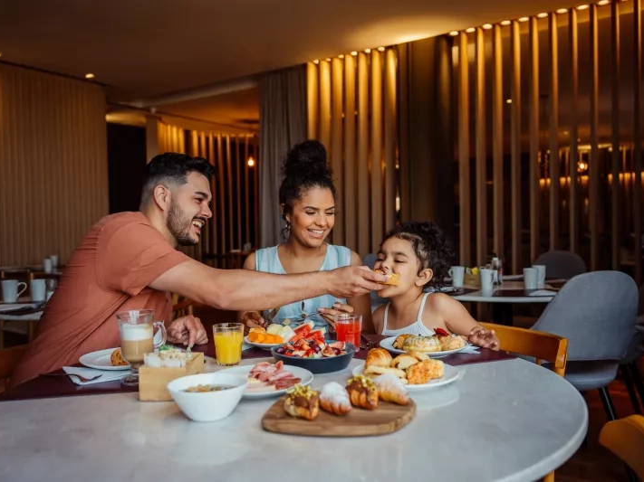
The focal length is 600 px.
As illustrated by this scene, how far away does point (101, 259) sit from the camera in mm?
1756

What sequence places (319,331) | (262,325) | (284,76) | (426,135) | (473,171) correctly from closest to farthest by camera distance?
(319,331) < (262,325) < (426,135) < (284,76) < (473,171)

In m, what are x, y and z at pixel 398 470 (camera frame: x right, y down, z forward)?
(0.11, 0.34, 0.87)

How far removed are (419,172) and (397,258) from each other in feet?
13.4

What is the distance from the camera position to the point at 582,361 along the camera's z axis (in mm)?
2695

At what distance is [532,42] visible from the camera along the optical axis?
5.50m

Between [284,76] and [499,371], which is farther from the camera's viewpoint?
[284,76]

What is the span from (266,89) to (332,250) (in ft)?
17.6

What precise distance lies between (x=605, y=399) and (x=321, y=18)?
4.16 metres

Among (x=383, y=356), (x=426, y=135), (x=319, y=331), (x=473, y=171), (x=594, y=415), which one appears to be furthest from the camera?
(x=473, y=171)

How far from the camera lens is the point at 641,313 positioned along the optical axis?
3.62 metres

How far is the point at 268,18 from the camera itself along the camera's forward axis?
5.51 m

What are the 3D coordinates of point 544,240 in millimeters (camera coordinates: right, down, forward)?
(3575, -15, 9454)

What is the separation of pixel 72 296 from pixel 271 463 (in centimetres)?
112

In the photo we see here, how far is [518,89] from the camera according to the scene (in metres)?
5.56

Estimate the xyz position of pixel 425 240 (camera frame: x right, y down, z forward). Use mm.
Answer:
(425, -4, 2439)

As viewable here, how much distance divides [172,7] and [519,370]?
4814 mm

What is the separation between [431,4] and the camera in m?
5.14

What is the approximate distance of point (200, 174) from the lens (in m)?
2.15

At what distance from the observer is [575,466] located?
2.91 meters

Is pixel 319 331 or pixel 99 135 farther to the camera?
pixel 99 135

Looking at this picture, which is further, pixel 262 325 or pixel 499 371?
pixel 262 325

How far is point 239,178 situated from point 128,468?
11.2m
